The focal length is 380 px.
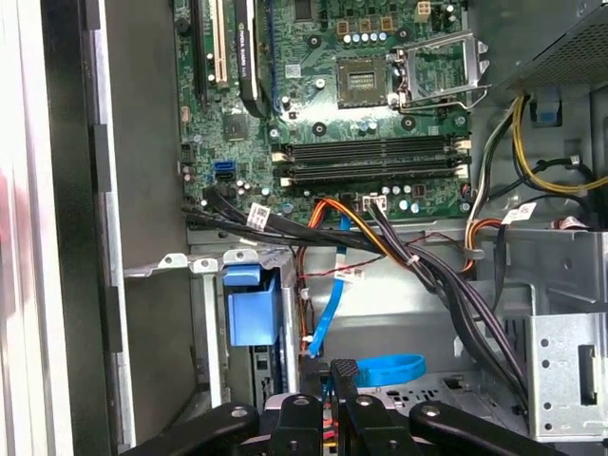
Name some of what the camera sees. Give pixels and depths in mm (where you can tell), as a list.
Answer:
- motherboard (361,114): 318 mm
- blue wire (390,369)

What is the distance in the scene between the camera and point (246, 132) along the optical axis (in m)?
0.322

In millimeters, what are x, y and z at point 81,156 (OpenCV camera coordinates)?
(-100, -35, 170)

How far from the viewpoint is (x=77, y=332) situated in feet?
0.563

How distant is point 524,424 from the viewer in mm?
203

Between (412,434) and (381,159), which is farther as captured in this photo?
(381,159)

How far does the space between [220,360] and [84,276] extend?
2.99 inches

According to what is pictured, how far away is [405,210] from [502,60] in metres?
0.128

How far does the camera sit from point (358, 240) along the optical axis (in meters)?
0.271

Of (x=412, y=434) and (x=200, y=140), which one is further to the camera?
(x=200, y=140)

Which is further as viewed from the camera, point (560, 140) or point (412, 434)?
point (560, 140)

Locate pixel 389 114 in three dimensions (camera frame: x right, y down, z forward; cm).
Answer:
(7.4, -9.9, 31.6)

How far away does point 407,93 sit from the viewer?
310mm

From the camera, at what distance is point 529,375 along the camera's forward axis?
0.585 feet

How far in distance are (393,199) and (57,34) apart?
9.67 inches

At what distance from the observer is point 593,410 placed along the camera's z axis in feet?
0.571

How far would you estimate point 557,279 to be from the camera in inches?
8.14

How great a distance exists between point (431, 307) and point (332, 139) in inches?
6.78
